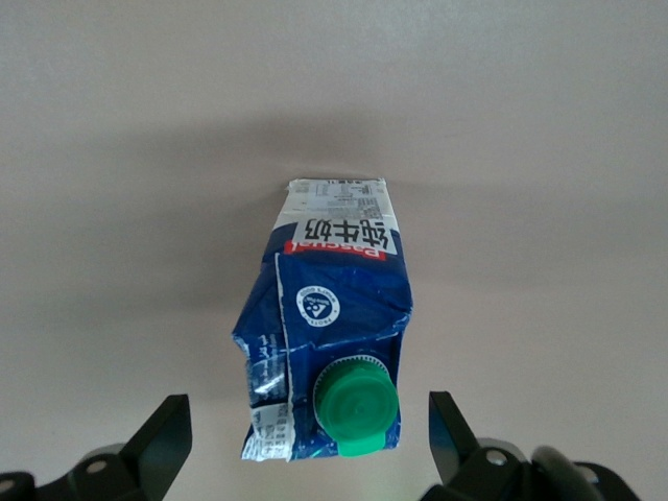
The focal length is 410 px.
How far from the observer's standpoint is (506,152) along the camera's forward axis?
308 millimetres

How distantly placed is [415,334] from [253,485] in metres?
0.272

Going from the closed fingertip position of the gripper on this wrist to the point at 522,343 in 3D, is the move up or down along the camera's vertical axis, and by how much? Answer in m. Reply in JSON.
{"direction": "down", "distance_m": 0.027}

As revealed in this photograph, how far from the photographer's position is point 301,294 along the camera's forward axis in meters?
0.156

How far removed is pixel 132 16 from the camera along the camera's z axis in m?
0.273

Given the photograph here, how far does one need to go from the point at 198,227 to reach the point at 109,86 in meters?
0.120

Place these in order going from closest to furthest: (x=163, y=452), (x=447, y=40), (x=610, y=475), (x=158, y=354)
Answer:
(x=610, y=475) → (x=163, y=452) → (x=447, y=40) → (x=158, y=354)

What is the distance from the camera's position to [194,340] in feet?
1.248

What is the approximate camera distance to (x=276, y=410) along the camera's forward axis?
0.149 m

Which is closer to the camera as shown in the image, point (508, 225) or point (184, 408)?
point (184, 408)

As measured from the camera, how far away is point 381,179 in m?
0.317

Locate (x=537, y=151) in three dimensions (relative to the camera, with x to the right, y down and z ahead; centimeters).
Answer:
(15.3, -7.7, 30.7)

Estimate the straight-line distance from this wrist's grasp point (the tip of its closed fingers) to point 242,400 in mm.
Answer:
275

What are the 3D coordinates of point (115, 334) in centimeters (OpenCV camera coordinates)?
(-20.9, 7.8, 37.8)

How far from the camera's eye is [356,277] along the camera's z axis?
0.166 meters

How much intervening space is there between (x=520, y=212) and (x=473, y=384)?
0.589 feet

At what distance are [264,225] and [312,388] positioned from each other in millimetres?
206

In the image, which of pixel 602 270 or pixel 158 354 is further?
pixel 158 354

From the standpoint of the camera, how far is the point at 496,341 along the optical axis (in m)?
0.378

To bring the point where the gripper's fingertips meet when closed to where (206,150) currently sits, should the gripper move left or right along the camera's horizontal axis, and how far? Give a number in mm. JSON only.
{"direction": "left", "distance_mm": 89}

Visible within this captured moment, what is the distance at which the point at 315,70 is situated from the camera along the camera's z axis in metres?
0.286

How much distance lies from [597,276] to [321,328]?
30.8cm

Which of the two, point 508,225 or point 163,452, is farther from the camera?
point 508,225

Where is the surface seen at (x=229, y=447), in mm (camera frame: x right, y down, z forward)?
(-117, 213, 437)

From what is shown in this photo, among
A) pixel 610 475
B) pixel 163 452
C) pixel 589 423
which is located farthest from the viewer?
pixel 589 423

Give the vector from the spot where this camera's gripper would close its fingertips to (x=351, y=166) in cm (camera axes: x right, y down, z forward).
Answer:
(2.2, -12.6, 14.9)

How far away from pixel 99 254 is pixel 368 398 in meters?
0.297
